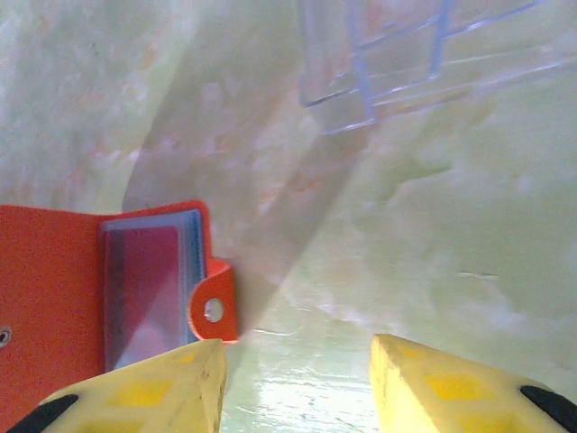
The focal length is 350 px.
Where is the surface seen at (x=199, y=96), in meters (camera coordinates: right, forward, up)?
(-0.047, 0.181, 0.063)

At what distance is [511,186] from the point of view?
116mm

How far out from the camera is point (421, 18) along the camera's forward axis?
0.13 m

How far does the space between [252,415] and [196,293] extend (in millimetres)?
64

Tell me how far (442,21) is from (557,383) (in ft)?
0.42

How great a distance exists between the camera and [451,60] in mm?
126

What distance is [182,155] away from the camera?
0.18 metres

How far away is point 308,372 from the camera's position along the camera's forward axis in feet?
0.48

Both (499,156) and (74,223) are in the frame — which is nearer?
(499,156)

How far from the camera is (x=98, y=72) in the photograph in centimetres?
22.2

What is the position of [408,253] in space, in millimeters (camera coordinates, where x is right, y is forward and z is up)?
(44, 130, -13)

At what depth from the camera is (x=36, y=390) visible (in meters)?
0.15

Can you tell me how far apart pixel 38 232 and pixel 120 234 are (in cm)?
4.4

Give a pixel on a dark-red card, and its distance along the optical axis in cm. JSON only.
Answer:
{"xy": [144, 289], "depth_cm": 18.9}

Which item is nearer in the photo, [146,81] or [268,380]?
[268,380]

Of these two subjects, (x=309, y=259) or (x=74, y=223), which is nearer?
(x=309, y=259)

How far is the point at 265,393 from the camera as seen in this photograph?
6.12 inches

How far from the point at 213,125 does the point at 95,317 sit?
12.5 centimetres
